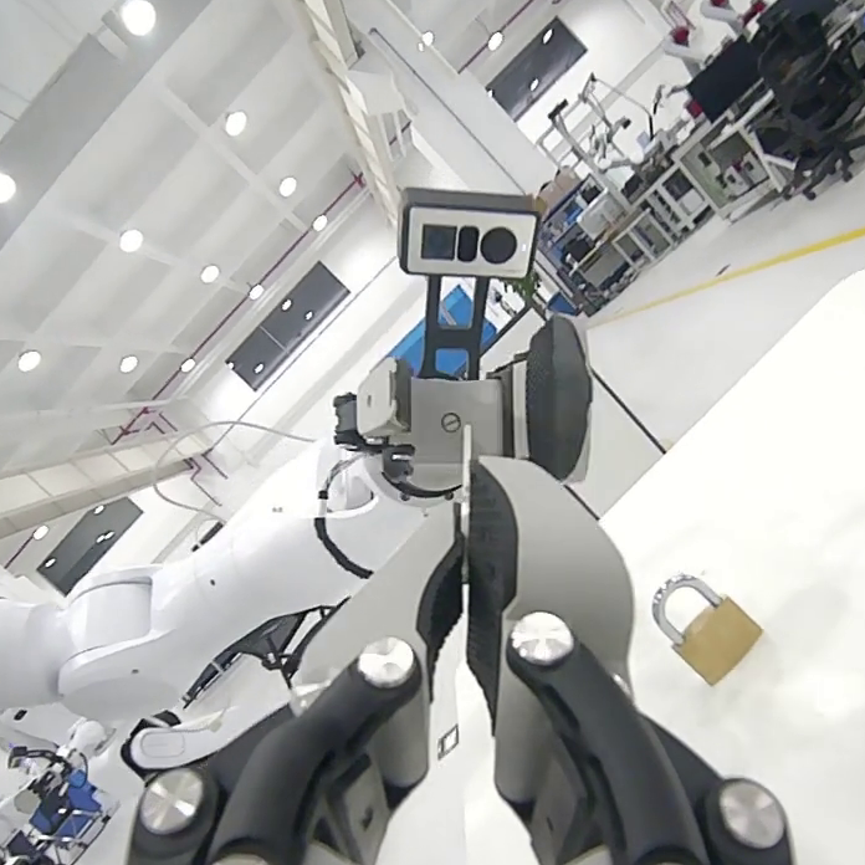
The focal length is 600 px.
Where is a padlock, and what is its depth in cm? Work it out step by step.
Pixel: (712, 630)
Opposite edges: (674, 650), (727, 596)
Size in the image = sqrt((727 - 674)^2 + (650 - 596)^2) = 76 px
Real size ≈ 4.3 cm
Depth = focal length * real size / size in the image = 600 * 4.3 / 76 = 33.9 cm
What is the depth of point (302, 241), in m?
5.899
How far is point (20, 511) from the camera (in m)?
5.079
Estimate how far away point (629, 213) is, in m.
5.351
